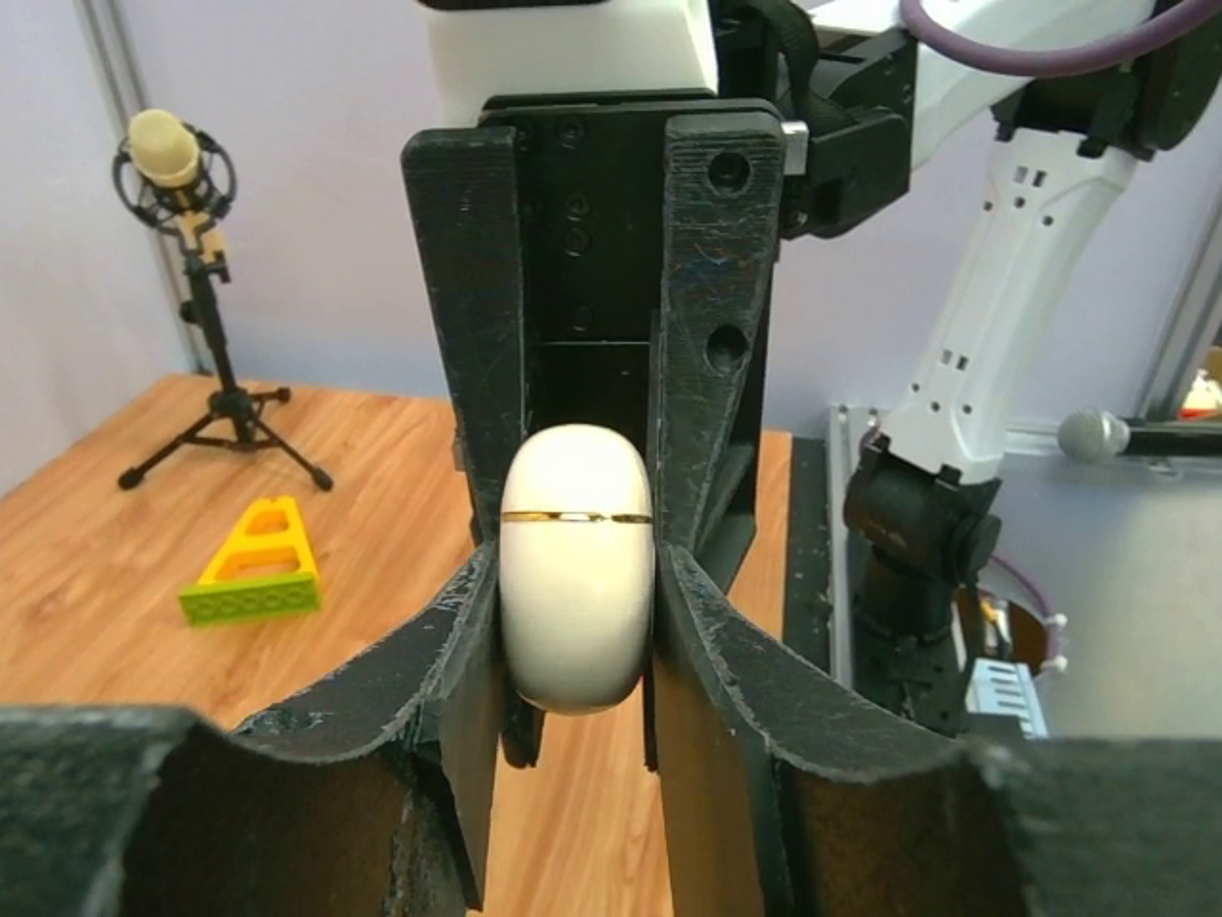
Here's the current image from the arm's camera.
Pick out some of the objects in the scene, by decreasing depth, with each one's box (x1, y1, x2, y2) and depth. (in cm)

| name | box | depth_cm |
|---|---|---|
| yellow plastic block | [179, 497, 321, 627] | 66.3 |
| microphone on black tripod | [113, 109, 332, 491] | 66.3 |

